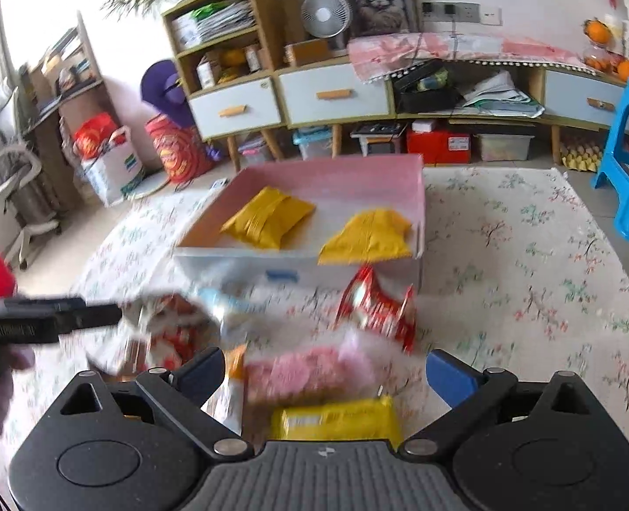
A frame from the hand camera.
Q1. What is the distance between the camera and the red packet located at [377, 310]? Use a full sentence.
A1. Along the camera's viewing axis, the red packet located at [377, 310] is 23.8 cm out.

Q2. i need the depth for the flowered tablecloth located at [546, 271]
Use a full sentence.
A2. The flowered tablecloth located at [546, 271] sits 25.7 cm from the camera.

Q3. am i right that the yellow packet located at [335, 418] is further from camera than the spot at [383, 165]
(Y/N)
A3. N

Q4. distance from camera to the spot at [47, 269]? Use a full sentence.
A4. Looking through the camera, the spot at [47, 269] is about 130.5 cm away.

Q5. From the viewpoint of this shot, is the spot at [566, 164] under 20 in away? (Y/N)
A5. N

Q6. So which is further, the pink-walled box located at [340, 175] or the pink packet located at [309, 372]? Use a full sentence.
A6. Measured from the camera, the farther of the pink-walled box located at [340, 175] and the pink packet located at [309, 372] is the pink-walled box.

